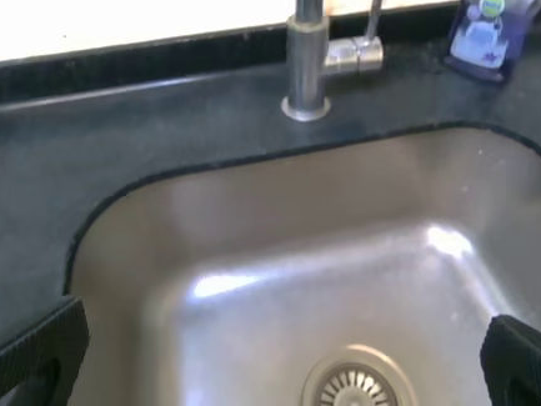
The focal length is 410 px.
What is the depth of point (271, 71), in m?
0.446
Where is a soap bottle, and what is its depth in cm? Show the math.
Location: (501, 4)
Endpoints: (459, 0), (526, 32)
Apparent size = sqrt((526 - 459)^2 + (32 - 0)^2) = 74 px
Actual size: about 7.3 cm
Depth = focal length * actual size / apparent size = 410 * 7.3 / 74 = 40.4 cm
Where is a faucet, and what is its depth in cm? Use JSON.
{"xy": [320, 58], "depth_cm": 35.5}
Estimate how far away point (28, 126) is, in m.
0.396
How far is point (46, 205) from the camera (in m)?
0.337
